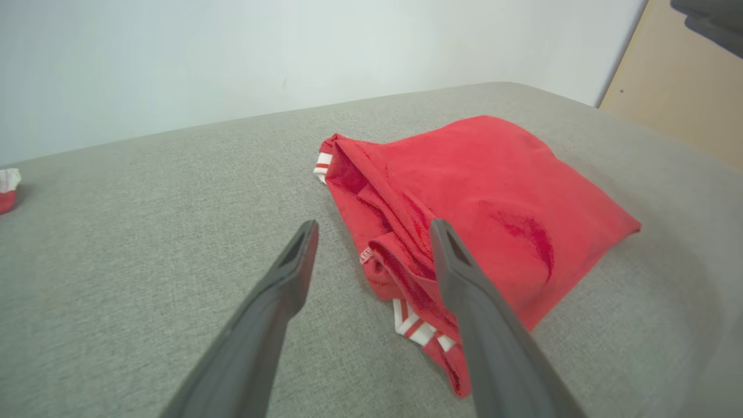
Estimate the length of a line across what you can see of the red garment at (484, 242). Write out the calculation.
Real span ~ 15.4 cm
Endpoints: (389, 143), (549, 310)
Span in pixels = sqrt((549 - 389)**2 + (310 - 143)**2) = 231 px
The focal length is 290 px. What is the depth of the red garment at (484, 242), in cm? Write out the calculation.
Distance = focal length * real span / span in pixels = 290 * 15.4 / 231 = 19.3 cm
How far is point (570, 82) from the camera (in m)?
1.010
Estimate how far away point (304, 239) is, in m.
0.096
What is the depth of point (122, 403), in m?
0.122
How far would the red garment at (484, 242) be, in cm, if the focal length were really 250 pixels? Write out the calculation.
Distance = focal length * real span / span in pixels = 250 * 15.4 / 231 = 16.7 cm
